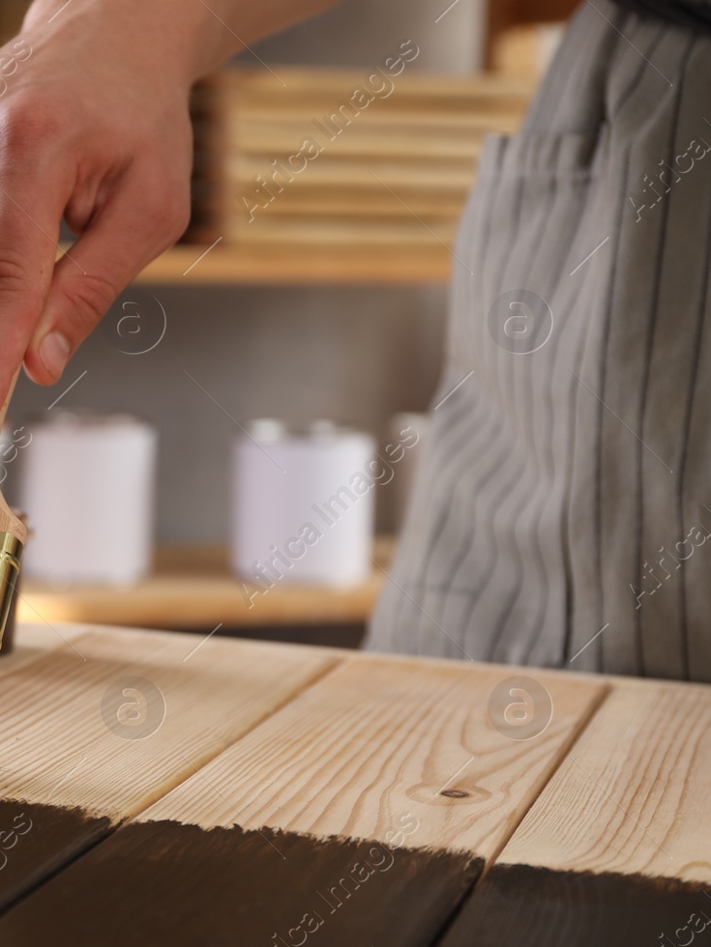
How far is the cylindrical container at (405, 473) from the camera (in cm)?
247.6
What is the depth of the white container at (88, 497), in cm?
216.2
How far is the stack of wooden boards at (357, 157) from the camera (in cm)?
217.4
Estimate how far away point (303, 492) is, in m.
2.221
